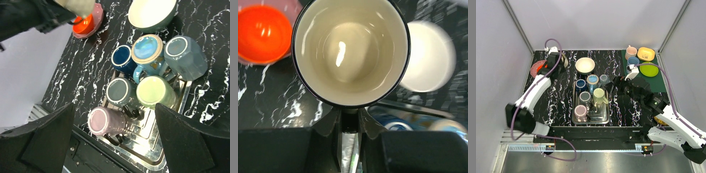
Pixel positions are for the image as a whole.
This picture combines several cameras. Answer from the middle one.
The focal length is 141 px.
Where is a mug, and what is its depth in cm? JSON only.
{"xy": [350, 50], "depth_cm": 12.6}
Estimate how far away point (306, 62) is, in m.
0.109
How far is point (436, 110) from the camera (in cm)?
37.1
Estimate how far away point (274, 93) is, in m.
0.322
